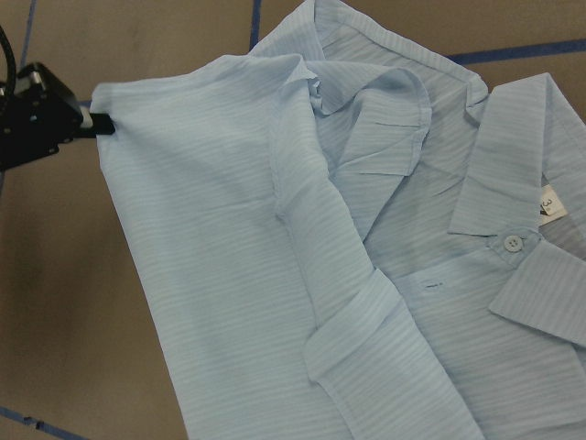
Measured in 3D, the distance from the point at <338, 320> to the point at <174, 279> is 16.3 cm.
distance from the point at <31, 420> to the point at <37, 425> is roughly 1.3 cm
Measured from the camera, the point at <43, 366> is 50.5 cm away.
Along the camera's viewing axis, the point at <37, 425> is 49.6 cm out.
